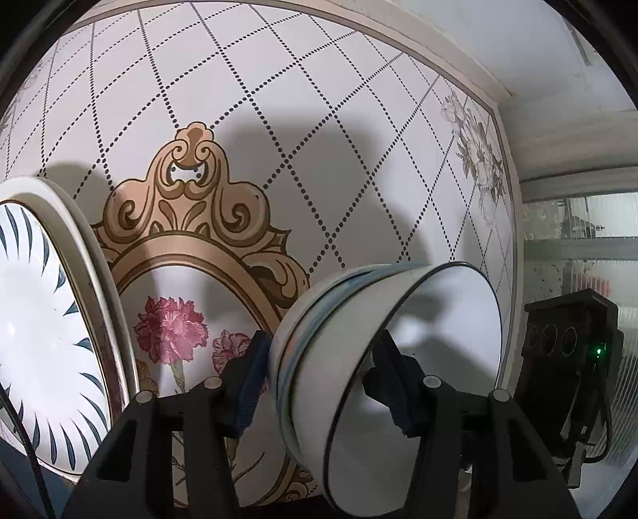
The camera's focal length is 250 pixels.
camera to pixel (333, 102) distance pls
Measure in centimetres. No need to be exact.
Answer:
About 16 centimeters.
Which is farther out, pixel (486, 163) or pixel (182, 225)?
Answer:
Pixel (486, 163).
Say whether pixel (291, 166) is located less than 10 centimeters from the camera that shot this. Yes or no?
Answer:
No.
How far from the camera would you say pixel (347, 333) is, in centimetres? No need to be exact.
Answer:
About 7 centimeters.
